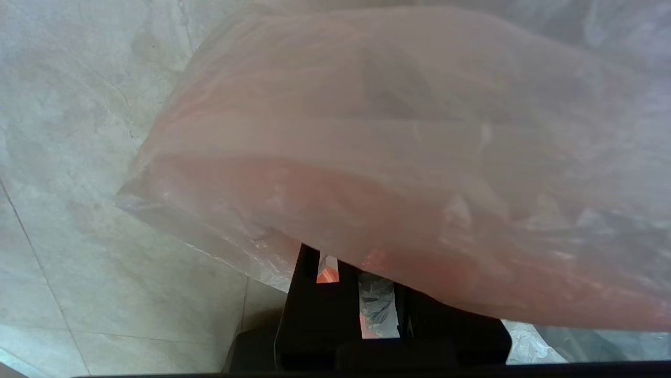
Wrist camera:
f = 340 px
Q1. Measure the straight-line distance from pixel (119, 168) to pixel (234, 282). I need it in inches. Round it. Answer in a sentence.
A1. The distance from pixel (119, 168) to pixel (234, 282) is 9 inches.

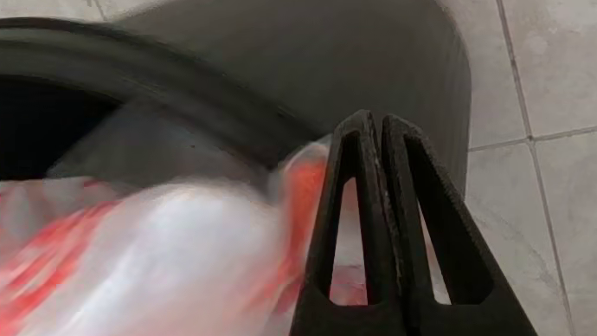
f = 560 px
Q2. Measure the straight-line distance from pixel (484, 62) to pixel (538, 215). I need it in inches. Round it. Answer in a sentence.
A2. The distance from pixel (484, 62) to pixel (538, 215) is 5 inches.

